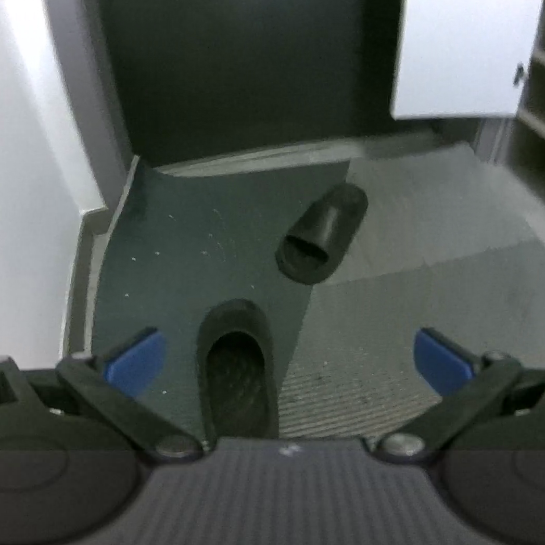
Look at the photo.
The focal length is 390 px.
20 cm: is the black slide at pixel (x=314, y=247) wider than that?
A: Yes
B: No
B
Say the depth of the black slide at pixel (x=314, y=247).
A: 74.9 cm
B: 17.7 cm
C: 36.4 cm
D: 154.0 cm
A
